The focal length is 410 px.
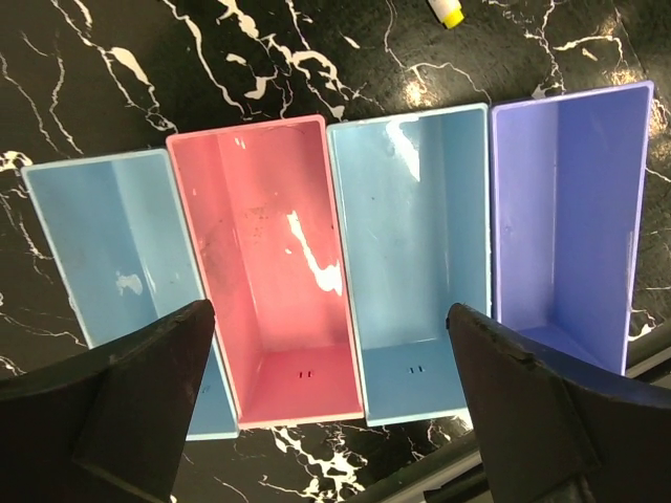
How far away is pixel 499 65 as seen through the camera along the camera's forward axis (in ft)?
0.796

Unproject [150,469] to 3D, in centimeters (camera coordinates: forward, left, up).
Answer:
(9.8, 4.5, -5.2)

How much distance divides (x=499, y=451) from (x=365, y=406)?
0.450 feet

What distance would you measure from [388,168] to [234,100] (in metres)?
0.104

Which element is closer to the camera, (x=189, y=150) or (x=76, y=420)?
(x=76, y=420)

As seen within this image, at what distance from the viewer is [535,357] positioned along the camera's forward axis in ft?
0.300

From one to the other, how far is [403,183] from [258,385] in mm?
162

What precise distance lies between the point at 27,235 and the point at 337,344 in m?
0.231

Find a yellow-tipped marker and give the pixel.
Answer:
[445,12]

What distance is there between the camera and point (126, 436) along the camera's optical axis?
87mm

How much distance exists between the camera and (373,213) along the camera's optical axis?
0.884 feet

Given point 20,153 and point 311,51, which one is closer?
point 311,51

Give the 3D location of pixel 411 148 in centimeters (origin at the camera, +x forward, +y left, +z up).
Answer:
(25.6, -4.7, 6.7)

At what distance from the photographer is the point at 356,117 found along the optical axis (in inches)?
9.98

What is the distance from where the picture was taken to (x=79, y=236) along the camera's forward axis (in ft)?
0.738

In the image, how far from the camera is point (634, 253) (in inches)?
8.22

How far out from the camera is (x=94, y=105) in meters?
0.252
